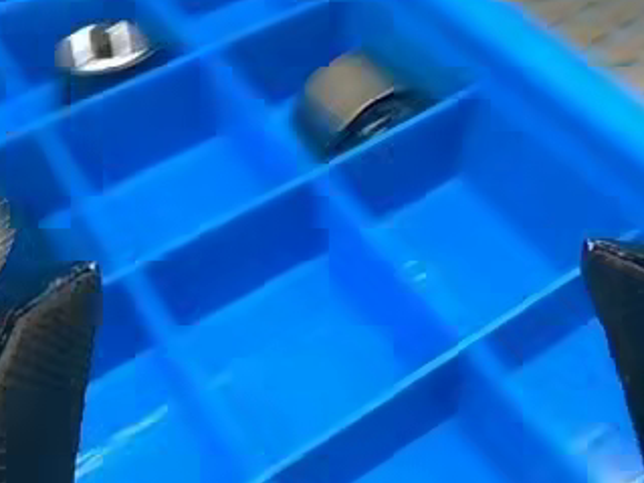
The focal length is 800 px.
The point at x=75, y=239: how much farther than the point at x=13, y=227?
1.3 in
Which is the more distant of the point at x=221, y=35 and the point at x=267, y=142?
The point at x=221, y=35
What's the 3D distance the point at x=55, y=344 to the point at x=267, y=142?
5.6 in
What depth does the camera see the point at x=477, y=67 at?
8.2 in
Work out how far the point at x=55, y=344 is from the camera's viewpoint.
3.4 in
